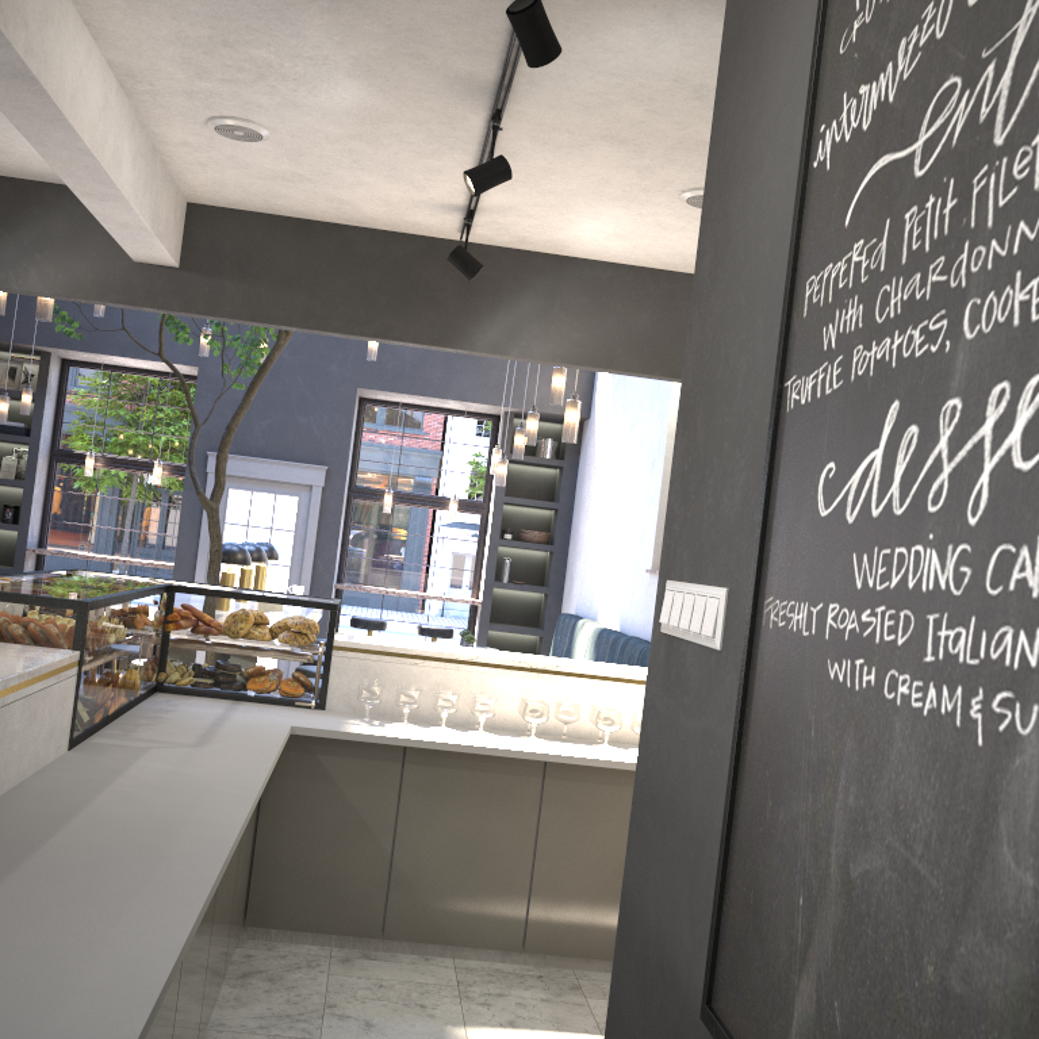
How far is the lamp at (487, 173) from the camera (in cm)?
383.6
